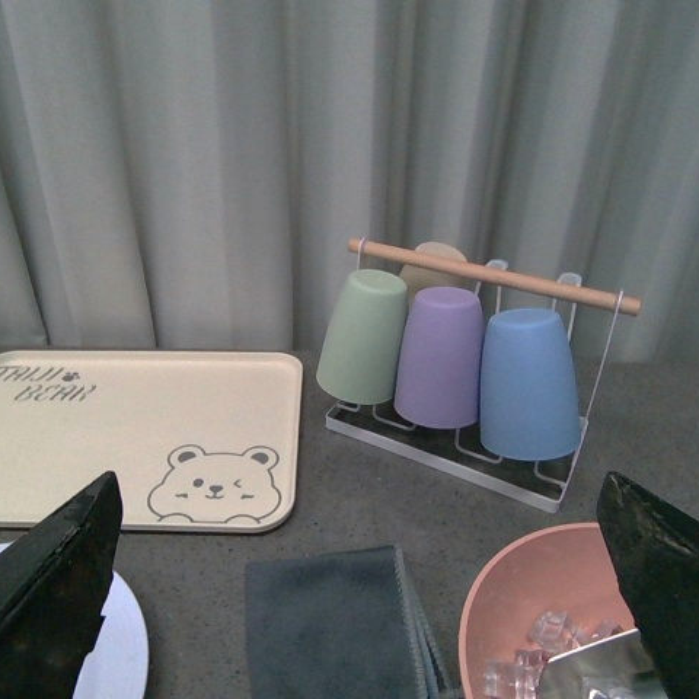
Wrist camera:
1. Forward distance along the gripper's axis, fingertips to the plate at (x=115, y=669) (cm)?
13.3 cm.
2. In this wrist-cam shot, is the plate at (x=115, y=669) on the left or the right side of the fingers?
Left.
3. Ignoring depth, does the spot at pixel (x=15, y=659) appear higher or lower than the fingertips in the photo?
Lower.
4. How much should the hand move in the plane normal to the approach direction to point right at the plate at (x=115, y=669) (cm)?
Left 12.1 cm, down 27.4 cm.
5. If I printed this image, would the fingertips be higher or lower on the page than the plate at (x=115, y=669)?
Higher.
